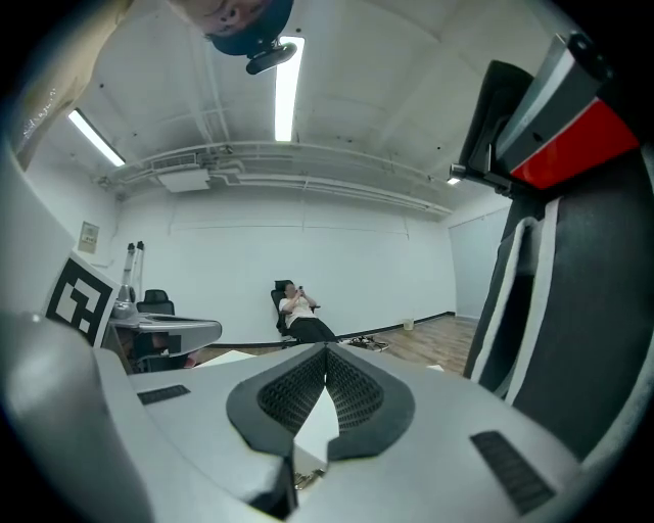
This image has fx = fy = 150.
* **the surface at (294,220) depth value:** 2.69 metres
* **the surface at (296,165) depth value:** 2.55 metres
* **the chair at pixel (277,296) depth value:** 2.23 metres
